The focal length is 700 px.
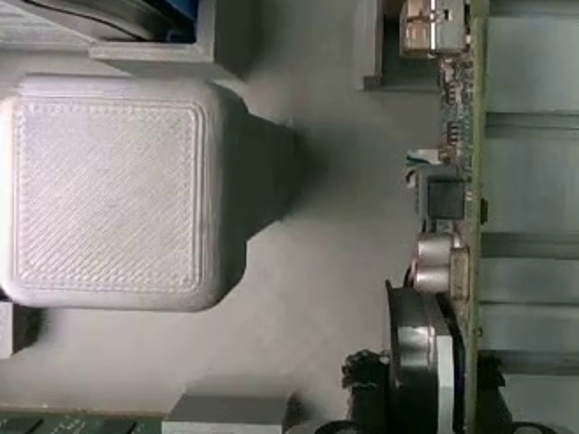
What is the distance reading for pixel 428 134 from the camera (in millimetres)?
218

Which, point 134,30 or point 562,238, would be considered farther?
point 562,238

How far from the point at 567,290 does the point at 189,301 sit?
17.2 cm

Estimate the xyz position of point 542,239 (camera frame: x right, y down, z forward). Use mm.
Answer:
(84, 8, 222)

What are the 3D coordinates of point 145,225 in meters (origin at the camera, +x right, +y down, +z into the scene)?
(-0.017, 0.001, 0.085)

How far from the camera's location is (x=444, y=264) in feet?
0.485

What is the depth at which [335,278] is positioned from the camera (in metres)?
0.225

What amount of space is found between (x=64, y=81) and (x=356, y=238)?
0.147m

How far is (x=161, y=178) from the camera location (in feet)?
0.277

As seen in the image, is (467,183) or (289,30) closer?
(467,183)

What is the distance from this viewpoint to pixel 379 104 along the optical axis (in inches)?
8.60

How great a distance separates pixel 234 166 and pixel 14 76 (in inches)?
6.51

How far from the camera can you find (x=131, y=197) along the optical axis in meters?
0.085

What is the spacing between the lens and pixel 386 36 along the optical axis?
203 millimetres

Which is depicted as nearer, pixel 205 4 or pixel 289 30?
pixel 205 4

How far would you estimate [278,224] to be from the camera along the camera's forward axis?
226 millimetres

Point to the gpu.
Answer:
[453,151]

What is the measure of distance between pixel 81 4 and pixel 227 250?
8.3cm
